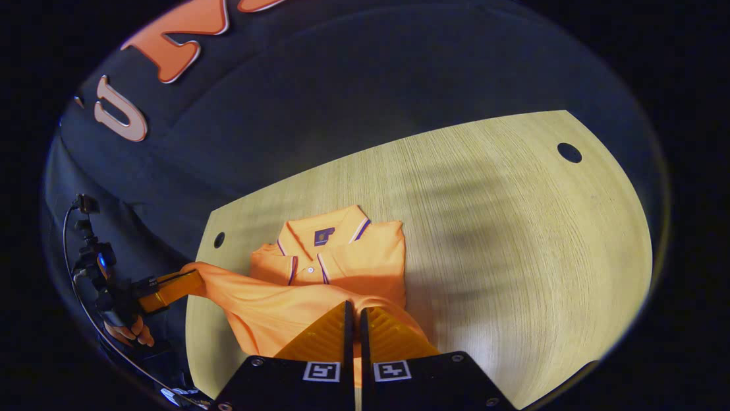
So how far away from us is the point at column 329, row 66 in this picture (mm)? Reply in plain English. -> The point at column 329, row 66 has a depth from the camera of 248 millimeters.
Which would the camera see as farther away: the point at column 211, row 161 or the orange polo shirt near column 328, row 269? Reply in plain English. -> When the point at column 211, row 161 and the orange polo shirt near column 328, row 269 are compared by camera distance, the farther is the point at column 211, row 161.
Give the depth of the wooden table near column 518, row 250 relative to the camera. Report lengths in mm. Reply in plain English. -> The camera sees the wooden table near column 518, row 250 at a depth of 201 millimeters.
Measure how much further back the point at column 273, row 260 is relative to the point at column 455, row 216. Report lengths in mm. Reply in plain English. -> The point at column 273, row 260 is farther from the camera than the point at column 455, row 216 by 70 millimeters.
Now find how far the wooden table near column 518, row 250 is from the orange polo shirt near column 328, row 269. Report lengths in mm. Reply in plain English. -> The real-world distance between the orange polo shirt near column 328, row 269 and the wooden table near column 518, row 250 is approximately 259 millimeters.
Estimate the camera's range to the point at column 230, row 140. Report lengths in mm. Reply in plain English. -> The estimated depth of the point at column 230, row 140 from the camera is 359 millimeters.
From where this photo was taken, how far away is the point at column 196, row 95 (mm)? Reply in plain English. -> Looking through the camera, the point at column 196, row 95 is about 233 millimeters away.
